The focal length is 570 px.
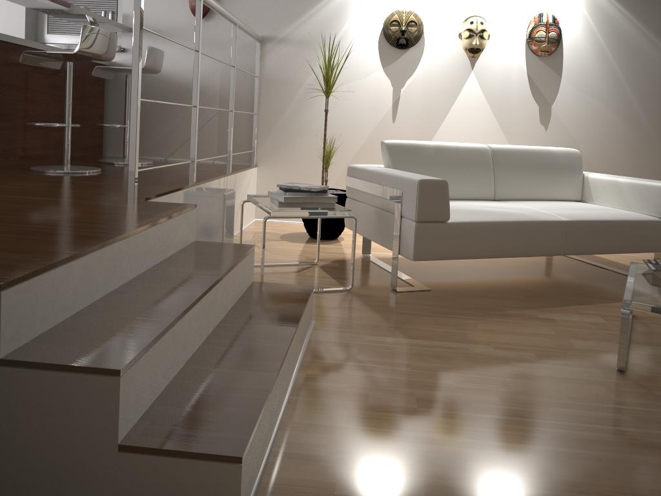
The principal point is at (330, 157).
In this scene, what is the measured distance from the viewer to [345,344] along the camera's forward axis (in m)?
2.08

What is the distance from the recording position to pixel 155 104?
467cm

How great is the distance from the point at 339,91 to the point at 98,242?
10.4ft

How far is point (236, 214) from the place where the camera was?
4023mm

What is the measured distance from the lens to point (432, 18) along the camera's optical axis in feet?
14.6

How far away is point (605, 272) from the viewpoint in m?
3.45

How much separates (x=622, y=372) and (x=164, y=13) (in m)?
4.05

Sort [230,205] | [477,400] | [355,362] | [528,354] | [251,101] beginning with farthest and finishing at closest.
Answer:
[251,101] > [230,205] > [528,354] > [355,362] > [477,400]

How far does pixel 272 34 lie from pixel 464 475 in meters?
3.75

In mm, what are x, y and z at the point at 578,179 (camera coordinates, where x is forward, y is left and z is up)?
(3739, -1642, -143)

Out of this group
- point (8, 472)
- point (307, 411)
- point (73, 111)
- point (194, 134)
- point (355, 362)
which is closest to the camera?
point (8, 472)

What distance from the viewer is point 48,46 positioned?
12.4ft

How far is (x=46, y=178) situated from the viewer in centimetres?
293

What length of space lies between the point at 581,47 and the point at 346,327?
320cm

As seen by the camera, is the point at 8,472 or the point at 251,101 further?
the point at 251,101

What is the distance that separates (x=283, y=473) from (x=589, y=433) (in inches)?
33.6

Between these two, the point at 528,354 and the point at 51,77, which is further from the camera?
the point at 51,77

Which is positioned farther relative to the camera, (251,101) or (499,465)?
(251,101)

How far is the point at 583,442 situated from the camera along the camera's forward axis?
1495 millimetres

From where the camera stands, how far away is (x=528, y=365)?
198 cm

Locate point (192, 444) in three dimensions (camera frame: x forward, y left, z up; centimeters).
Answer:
(113, 28, -57)

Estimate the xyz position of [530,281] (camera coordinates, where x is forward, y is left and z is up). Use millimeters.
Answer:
(3141, -1110, -687)

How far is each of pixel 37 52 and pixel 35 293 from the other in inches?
93.5
